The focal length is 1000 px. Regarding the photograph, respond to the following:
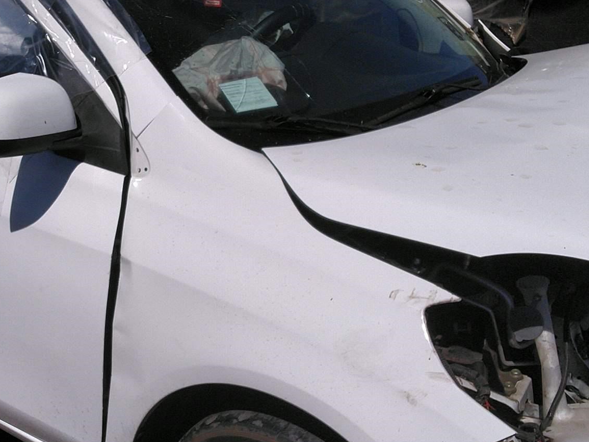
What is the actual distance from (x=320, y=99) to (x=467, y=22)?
3.92 ft

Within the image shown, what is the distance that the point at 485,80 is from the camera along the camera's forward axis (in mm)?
3009

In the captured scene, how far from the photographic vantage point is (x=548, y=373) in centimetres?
212

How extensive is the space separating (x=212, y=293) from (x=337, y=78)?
815mm

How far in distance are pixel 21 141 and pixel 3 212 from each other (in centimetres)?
28

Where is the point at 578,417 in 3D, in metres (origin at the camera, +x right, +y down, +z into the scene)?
(0.58, 0.41, 2.14)

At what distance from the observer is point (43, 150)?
2.26 metres

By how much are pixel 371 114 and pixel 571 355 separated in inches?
29.3

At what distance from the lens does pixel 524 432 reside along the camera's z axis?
6.86 feet

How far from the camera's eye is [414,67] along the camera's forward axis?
2.87 m

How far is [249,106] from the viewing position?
2353mm

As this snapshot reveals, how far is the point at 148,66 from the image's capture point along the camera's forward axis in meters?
2.26

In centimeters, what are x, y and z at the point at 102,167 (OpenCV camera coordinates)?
(-44, -12, 225)

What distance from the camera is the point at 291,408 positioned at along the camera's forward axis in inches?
80.4

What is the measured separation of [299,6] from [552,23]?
224cm

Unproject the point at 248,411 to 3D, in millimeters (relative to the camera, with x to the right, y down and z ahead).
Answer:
(-100, 408, 2139)

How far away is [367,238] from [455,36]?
4.64ft

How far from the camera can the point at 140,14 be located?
7.83 feet
